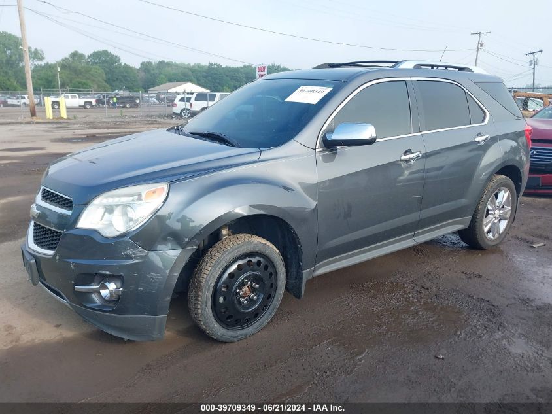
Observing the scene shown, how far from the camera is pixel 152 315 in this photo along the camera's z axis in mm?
2833

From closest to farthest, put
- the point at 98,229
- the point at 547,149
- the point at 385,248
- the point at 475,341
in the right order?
the point at 98,229 < the point at 475,341 < the point at 385,248 < the point at 547,149

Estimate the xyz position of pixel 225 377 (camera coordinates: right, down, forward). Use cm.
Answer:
(-31, 104, 283)

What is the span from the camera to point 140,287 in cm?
276

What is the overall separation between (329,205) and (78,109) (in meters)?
47.2

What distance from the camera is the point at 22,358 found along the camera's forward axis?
2975 mm

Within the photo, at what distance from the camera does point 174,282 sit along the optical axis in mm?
2841

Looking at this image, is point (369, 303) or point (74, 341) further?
point (369, 303)

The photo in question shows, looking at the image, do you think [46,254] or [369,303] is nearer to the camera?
[46,254]

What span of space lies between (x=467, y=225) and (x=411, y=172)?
4.10 ft

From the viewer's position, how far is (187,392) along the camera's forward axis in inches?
106

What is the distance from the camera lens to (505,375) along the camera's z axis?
114 inches

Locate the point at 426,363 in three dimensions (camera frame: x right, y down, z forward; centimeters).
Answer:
(98, 102, 301)

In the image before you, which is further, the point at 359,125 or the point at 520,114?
the point at 520,114

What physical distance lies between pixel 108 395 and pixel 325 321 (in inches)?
63.8

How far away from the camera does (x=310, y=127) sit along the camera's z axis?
3401 millimetres

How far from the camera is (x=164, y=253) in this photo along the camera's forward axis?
276 cm

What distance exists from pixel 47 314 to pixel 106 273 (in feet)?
3.78

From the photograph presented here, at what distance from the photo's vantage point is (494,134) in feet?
15.3

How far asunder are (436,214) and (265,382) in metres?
2.38

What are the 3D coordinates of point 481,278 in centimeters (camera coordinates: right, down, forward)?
(196, 68, 442)

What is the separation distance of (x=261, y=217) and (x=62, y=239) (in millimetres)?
1295

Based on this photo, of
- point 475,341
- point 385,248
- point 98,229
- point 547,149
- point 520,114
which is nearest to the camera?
point 98,229
